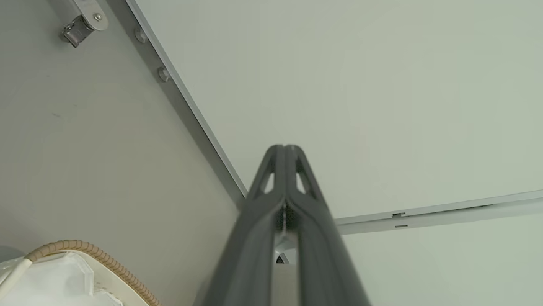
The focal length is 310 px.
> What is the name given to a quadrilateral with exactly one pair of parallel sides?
Such a quadrilateral is called a trapezoid, or a trapezium in British usage.
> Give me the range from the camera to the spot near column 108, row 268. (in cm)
around 37.7 centimetres
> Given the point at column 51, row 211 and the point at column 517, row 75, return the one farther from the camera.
the point at column 517, row 75
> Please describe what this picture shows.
The picture shows a grey gripper in front of pale panels with metallic edging, beside a grey surface, with a white object that has a ribbed tan edge at the lower left.
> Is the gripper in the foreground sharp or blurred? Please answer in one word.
Blurred
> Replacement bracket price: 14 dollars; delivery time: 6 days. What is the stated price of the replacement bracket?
14 dollars
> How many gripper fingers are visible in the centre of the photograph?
Two fingers
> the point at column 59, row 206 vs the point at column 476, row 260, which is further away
the point at column 476, row 260
